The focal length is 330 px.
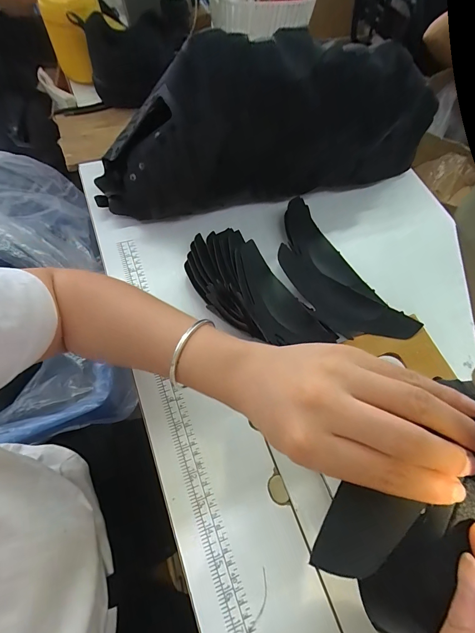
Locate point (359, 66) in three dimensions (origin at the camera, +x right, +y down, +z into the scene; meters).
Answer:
(0.140, -0.288, 0.384)

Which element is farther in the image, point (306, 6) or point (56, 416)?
point (306, 6)

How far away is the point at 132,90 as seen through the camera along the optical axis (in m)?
0.532

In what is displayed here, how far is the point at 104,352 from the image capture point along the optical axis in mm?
300

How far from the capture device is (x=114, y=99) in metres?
0.548

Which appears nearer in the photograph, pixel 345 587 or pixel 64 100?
pixel 345 587

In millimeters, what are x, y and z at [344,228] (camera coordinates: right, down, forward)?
(160, -132, 502)

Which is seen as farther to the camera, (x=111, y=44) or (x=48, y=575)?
(x=111, y=44)

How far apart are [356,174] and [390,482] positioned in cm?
45.7

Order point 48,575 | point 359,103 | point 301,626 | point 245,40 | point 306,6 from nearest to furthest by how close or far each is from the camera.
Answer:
1. point 48,575
2. point 301,626
3. point 245,40
4. point 359,103
5. point 306,6

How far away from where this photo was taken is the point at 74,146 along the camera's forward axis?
0.536 m

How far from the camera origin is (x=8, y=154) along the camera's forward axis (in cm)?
56.8

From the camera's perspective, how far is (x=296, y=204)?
481 millimetres

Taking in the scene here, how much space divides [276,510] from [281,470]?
36 mm

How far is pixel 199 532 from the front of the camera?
1.026 ft

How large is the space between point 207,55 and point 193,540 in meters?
0.477

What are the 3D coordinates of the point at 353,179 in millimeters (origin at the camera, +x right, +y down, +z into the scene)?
(176, -207, 507)

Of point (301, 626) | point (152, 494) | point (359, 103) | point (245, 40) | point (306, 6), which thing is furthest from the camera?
point (306, 6)

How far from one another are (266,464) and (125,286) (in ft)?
0.750

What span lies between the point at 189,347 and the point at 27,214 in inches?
22.10

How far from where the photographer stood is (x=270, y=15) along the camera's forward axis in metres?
0.618

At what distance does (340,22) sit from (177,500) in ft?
5.014

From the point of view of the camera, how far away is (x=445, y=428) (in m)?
0.165
